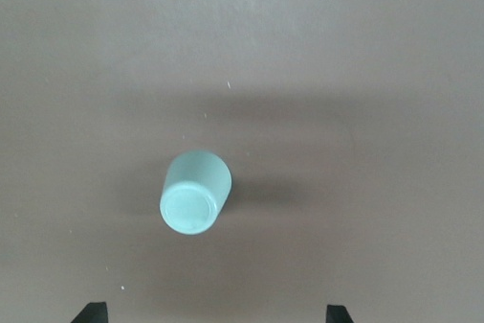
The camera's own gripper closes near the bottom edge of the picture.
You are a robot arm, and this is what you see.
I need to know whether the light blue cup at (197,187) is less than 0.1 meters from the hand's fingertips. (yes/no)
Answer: no
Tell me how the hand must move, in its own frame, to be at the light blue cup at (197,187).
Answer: left 0.033 meters, up 0.029 meters and forward 0.195 meters
